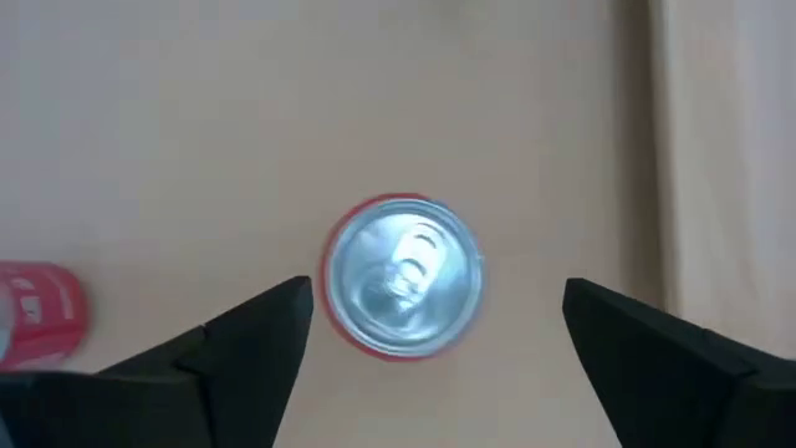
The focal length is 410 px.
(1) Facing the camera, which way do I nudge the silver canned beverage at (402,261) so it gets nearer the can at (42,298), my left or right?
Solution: right
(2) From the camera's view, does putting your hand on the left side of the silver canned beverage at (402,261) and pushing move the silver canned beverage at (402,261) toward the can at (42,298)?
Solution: no
